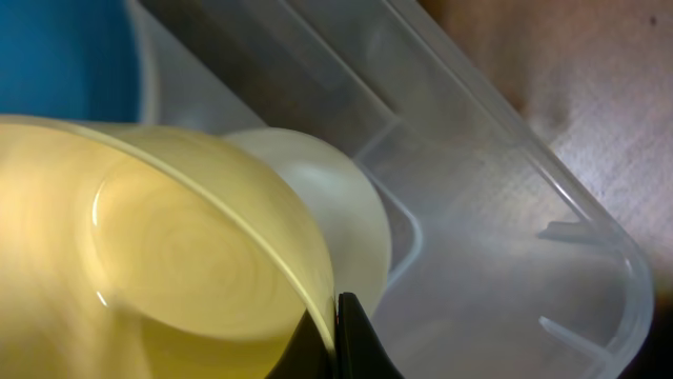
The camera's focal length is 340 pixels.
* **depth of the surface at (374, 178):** 233 millimeters
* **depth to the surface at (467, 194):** 243 millimeters
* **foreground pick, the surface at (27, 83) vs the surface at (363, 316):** The surface at (363, 316)
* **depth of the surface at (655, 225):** 267 millimeters
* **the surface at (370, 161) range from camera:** 232 millimeters
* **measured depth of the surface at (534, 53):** 250 millimeters
